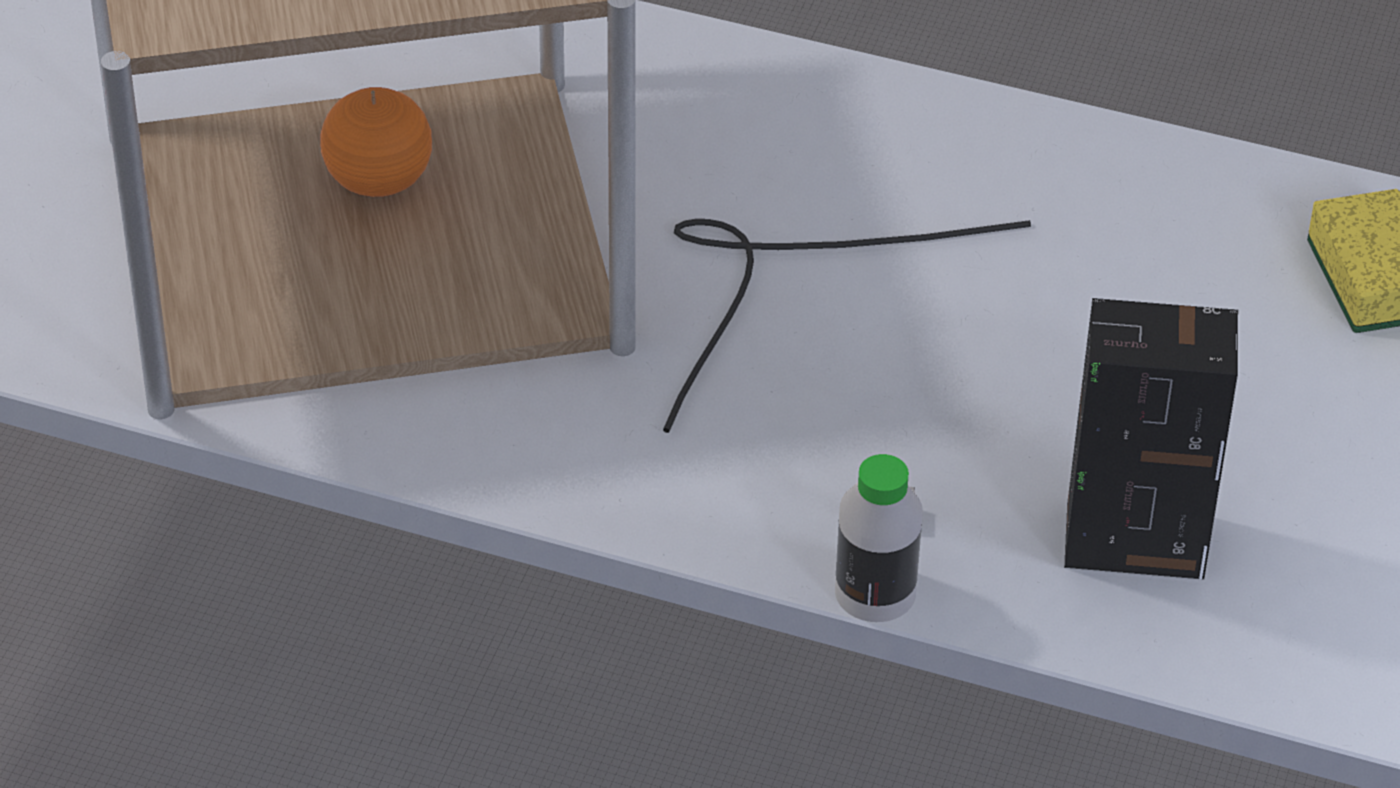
The bottle at x=878, y=542 sits 2.25 m from the camera.
Measured from the camera, the box at x=1150, y=437 is 2.24 m away.
The point at x=518, y=584 is more remote from the camera than the point at x=1129, y=208 by 0.81 m.
Looking through the camera, the sponge at x=1361, y=255 is about 2.48 m away.
In camera coordinates, the point at x=209, y=362 has a depth of 2.43 m.
The depth at the point at x=308, y=741 is 3.24 m.
Between the bottle at x=878, y=542 and the sponge at x=1361, y=255, the distance is 0.44 m.
The point at x=522, y=128 is at a depth of 2.59 m.
